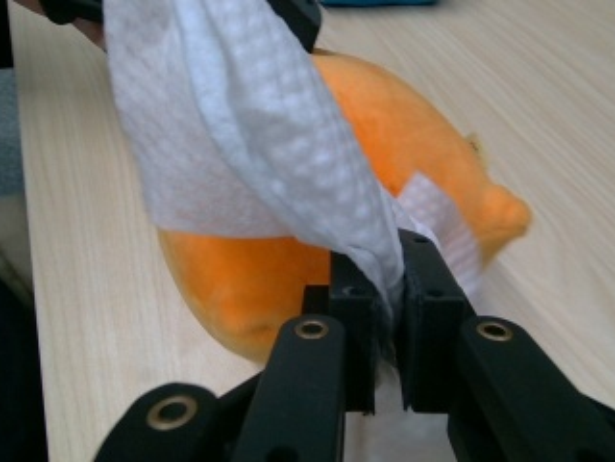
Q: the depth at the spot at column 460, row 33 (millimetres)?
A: Around 318 mm.
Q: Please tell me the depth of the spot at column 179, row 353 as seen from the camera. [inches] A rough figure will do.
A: Around 8 in.
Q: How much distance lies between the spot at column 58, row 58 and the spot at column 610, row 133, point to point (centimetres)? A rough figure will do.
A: Around 39 cm.
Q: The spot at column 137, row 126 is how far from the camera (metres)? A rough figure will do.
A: Around 0.09 m.
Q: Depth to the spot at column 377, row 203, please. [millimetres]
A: Around 86 mm.
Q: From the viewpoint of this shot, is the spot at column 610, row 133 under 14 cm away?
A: No.
